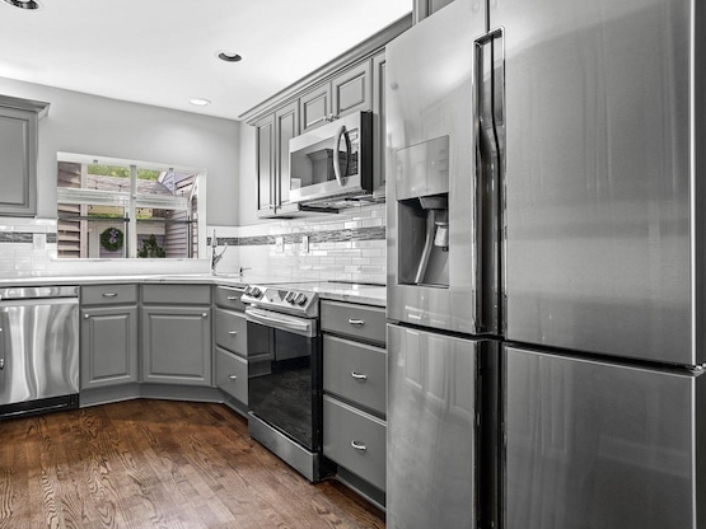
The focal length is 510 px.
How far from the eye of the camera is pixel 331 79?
120 inches

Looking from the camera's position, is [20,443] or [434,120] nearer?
[434,120]

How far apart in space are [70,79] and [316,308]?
2.94 metres

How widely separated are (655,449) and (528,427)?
1.02 ft

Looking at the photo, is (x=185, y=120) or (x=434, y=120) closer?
(x=434, y=120)

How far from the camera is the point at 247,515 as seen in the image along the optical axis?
2.12 m

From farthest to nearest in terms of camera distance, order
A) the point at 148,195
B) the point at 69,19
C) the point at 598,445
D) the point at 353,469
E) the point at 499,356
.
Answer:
the point at 148,195, the point at 69,19, the point at 353,469, the point at 499,356, the point at 598,445

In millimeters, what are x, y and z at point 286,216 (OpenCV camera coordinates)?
(-514, -371, 3953)

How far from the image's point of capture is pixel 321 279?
3.83m

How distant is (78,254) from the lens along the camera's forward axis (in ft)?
14.6

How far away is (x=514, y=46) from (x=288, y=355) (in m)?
1.81

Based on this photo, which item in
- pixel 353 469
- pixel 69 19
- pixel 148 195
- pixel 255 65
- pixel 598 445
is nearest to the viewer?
pixel 598 445

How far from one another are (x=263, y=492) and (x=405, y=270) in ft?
4.30

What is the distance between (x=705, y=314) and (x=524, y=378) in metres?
0.45

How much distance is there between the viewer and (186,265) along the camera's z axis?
4699mm

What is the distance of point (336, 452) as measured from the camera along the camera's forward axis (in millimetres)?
2308

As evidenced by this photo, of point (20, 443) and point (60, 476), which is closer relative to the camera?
point (60, 476)

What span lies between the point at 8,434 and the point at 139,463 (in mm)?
1081

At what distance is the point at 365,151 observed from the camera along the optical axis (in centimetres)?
274

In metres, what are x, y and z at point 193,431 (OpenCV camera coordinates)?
(-0.98, 1.04, 3.15)

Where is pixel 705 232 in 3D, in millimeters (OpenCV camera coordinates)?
(698, -64, 987)

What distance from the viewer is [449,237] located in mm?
1519

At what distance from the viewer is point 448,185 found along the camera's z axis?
1.53 meters
